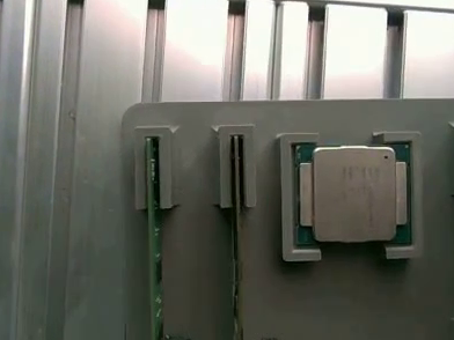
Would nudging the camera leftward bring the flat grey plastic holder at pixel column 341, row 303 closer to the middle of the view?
no
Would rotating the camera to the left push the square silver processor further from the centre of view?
yes
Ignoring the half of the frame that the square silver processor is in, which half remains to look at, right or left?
left
